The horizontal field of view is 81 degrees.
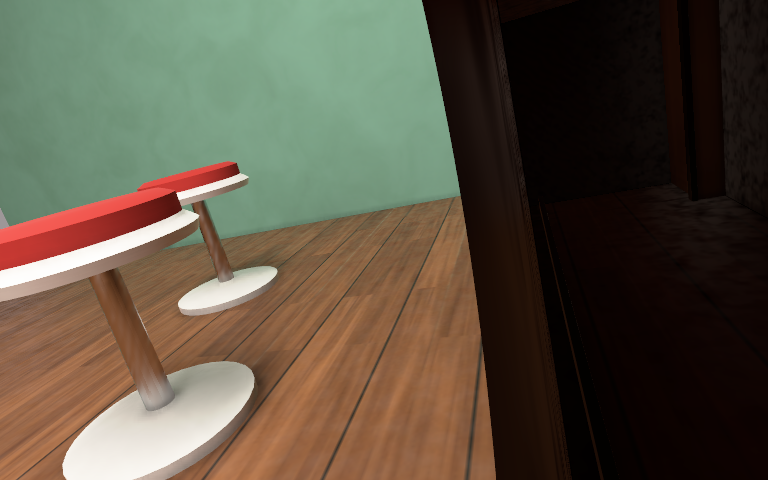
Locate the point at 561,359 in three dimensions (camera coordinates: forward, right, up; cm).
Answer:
(96.4, 38.2, -25.7)

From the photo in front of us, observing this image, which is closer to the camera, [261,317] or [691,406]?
[691,406]

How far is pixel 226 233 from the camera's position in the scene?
324.3cm

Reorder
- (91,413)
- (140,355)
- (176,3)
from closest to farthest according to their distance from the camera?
(140,355), (91,413), (176,3)

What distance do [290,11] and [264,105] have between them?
573mm

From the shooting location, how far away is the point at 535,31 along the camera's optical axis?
6.202 ft

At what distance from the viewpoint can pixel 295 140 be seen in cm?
286.9

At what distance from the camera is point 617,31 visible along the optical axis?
5.958 feet

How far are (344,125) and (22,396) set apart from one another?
2.005 meters

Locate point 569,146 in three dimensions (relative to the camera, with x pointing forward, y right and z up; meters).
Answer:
(2.003, 0.830, 0.418)

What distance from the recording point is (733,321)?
3.098 feet

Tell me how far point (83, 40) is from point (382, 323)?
3.085 meters

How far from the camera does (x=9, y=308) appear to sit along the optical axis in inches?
110.01

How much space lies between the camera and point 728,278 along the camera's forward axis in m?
1.108

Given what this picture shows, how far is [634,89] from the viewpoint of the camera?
1867mm

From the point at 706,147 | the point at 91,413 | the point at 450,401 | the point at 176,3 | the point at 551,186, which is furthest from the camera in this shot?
the point at 176,3

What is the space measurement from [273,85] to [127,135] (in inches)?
48.24

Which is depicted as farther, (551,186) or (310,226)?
(310,226)

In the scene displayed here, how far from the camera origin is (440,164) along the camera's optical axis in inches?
105.50

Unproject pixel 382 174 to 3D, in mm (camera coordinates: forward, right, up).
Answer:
(2793, -9, 409)

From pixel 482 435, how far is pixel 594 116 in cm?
161.2

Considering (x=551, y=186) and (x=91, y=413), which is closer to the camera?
(x=91, y=413)

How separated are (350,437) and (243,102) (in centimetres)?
250.2
